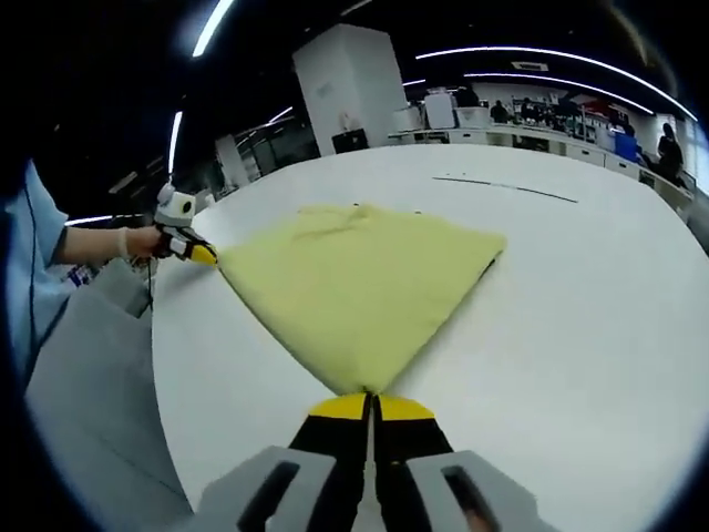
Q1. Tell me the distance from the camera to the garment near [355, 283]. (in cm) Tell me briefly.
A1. It's roughly 19.4 cm from the lens.

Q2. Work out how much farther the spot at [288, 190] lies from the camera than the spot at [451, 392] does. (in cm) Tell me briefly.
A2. Something like 58.0 cm.

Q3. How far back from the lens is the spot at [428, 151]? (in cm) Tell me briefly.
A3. About 70.0 cm.

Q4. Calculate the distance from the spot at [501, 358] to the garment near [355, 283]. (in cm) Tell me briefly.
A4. It's about 12.6 cm.

